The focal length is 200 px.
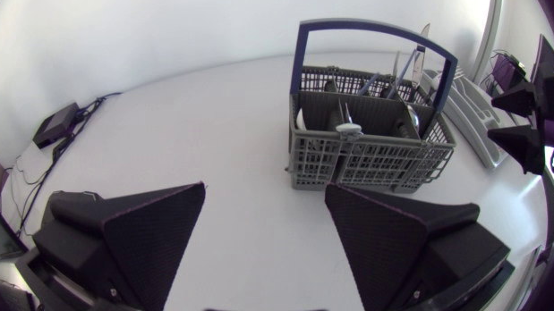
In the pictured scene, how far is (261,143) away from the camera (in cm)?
35.0

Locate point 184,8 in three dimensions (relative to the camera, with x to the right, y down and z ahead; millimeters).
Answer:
(-242, -390, 394)

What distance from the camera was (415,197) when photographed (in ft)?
0.89

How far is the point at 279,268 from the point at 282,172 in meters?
0.15

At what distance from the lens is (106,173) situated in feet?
1.00

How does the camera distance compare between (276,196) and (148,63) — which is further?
(148,63)

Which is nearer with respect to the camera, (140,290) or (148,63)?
(140,290)

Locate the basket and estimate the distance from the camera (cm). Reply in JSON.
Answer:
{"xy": [372, 140], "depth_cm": 19.7}

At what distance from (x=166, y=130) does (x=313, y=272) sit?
1.228 ft

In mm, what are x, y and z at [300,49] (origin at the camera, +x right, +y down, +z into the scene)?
(27, -116, 202)

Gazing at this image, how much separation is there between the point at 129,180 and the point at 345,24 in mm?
407

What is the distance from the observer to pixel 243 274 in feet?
0.71

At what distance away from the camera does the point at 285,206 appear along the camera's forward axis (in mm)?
276

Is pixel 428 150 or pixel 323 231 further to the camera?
pixel 323 231

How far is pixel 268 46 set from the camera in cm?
55.2

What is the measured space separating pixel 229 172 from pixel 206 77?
33.5cm

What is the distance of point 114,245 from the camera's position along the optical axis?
0.04 meters

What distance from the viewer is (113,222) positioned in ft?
0.13
